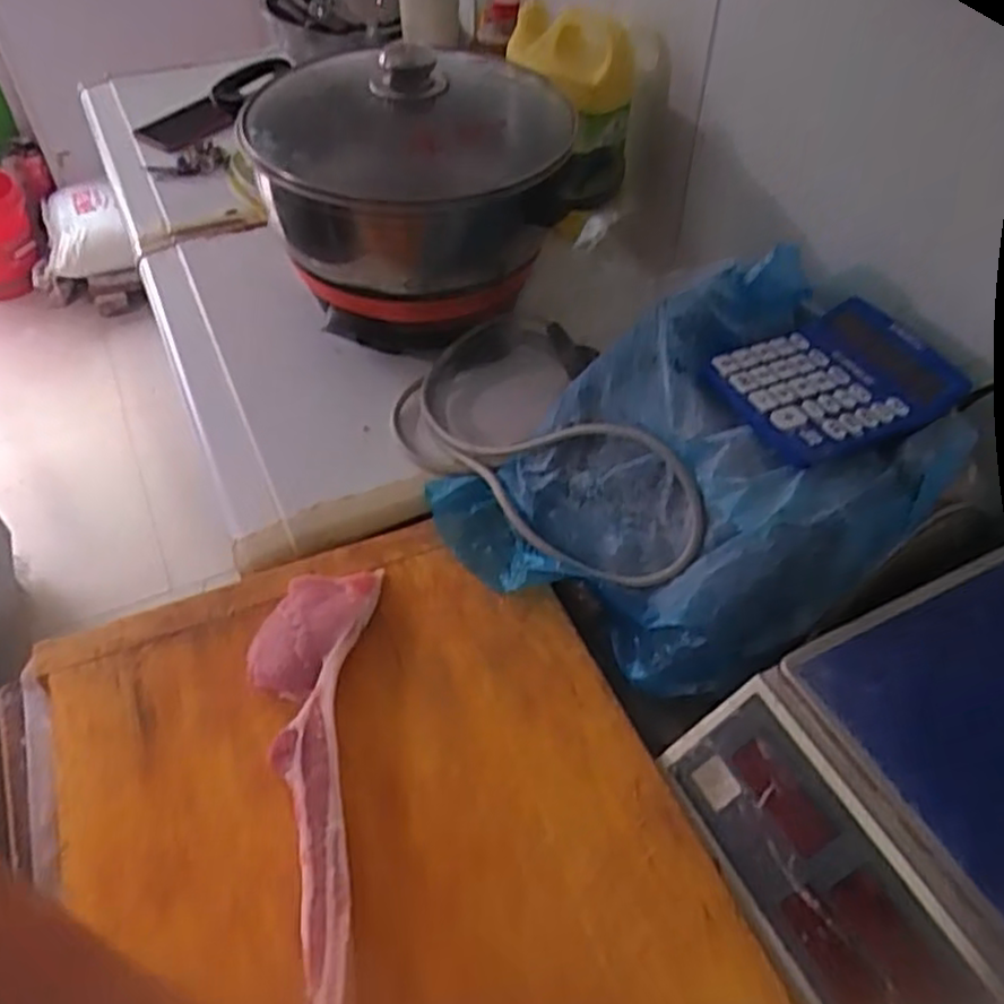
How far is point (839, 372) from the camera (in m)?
0.561
